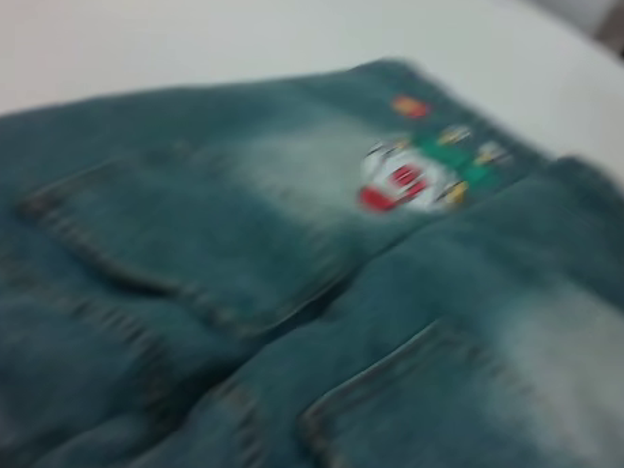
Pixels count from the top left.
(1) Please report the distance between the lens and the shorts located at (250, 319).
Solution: 0.340 m
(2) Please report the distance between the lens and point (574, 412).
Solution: 0.382 m
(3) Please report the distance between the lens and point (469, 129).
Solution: 0.587 m
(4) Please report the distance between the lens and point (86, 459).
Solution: 0.255 m
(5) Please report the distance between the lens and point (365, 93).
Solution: 0.562 m
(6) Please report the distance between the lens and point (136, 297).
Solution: 0.324 m
